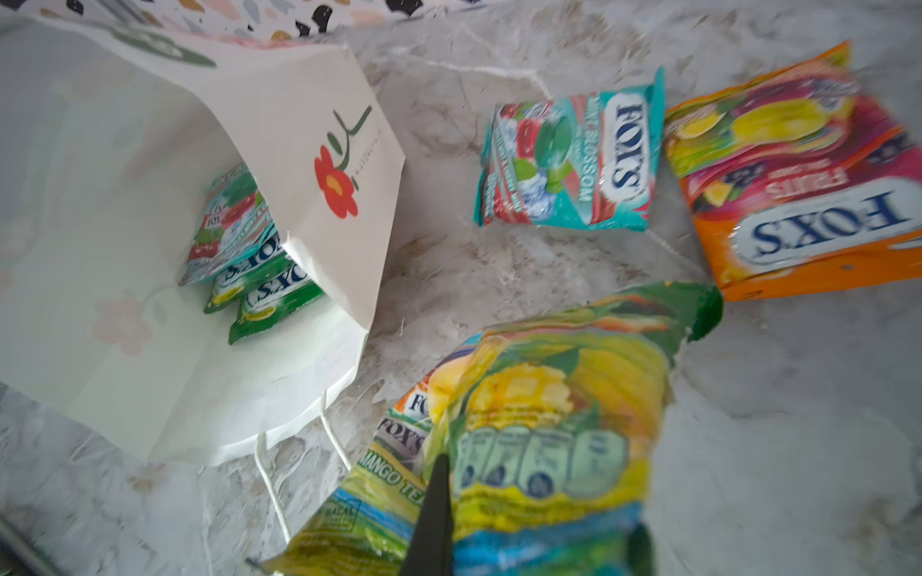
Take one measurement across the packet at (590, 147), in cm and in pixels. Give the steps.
Actual size ≈ 14.5 cm
Edges: (485, 143), (659, 150)
Size in pixels = sqrt((659 - 485)^2 + (150 - 143)^2) = 174 px
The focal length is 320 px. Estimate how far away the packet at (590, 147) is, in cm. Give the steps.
Distance from the camera = focal length * actual size / size in pixels = 320 * 14.5 / 174 = 26.7 cm
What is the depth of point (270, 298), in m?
0.297
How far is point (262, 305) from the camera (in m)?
0.296
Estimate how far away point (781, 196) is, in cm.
21.3
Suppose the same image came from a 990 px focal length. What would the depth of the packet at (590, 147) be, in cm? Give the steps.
Distance from the camera = focal length * actual size / size in pixels = 990 * 14.5 / 174 = 82.5 cm
